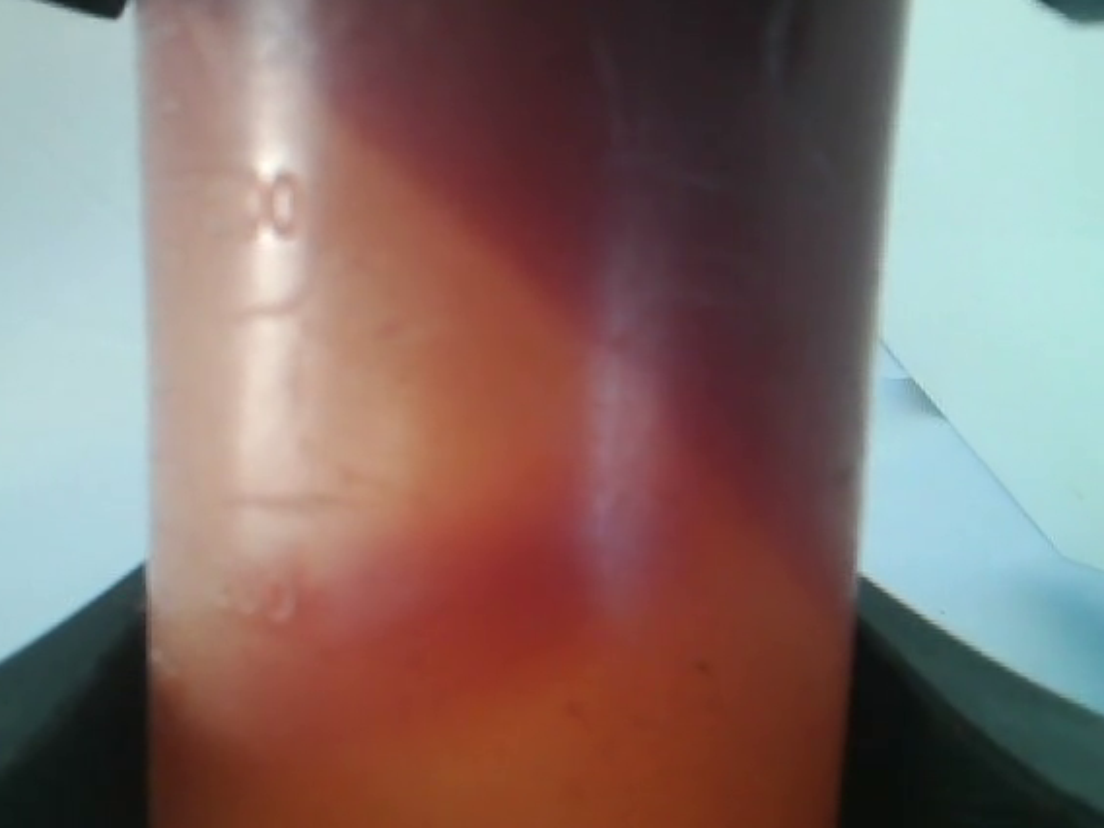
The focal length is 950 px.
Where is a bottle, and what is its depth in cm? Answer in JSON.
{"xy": [504, 448], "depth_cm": 7.5}
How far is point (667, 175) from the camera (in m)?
0.073
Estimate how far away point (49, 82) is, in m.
0.383
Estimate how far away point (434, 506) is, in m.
0.075
